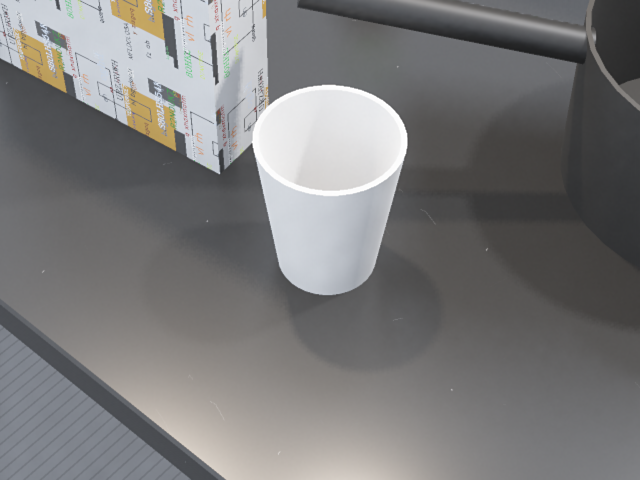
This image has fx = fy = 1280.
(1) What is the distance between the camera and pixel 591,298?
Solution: 758 millimetres
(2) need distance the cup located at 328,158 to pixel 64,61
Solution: 204 millimetres
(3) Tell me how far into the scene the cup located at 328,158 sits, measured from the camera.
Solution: 758 millimetres
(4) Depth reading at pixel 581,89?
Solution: 756 millimetres
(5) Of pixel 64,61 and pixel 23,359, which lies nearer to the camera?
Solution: Pixel 64,61
